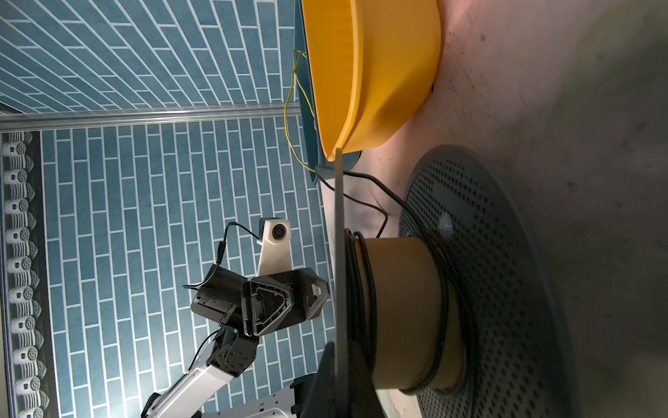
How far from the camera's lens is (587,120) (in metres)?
0.09

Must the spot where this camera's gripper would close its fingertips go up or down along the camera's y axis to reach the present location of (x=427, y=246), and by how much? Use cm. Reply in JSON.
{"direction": "up", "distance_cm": 3.5}

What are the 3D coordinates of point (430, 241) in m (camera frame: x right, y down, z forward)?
(0.054, 0.013, 0.140)

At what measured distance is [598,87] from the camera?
8.4 centimetres

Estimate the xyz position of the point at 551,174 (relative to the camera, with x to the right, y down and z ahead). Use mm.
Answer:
(92, -18, 102)

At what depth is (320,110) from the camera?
281 mm

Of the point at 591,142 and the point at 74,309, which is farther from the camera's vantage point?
the point at 74,309

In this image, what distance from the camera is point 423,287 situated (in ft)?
0.41

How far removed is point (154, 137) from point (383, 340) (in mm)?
960

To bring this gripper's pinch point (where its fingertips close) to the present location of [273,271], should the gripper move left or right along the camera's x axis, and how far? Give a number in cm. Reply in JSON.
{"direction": "left", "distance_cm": 9.4}

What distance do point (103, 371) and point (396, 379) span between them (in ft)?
3.24

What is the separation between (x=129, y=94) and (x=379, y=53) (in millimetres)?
862

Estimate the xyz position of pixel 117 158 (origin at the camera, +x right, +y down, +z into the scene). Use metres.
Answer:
(-0.706, -0.179, 0.746)

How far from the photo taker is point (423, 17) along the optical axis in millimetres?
142

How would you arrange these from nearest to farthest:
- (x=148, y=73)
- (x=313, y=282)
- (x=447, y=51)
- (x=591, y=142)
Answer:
(x=591, y=142) < (x=447, y=51) < (x=313, y=282) < (x=148, y=73)

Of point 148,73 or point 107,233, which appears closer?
point 148,73

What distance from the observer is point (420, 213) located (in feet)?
0.56

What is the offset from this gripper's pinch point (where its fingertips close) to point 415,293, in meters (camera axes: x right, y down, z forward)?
(0.040, -0.014, 0.028)

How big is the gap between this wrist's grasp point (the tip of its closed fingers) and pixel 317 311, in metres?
0.23

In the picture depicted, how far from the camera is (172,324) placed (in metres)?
0.74

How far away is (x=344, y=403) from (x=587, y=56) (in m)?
0.14

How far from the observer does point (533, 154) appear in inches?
4.27

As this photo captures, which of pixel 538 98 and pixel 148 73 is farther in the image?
pixel 148 73

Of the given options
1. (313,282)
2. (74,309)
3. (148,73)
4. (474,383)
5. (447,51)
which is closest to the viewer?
(474,383)

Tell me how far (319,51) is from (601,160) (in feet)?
0.94

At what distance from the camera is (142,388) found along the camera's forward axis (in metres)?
0.71

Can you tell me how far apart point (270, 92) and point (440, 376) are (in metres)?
0.84
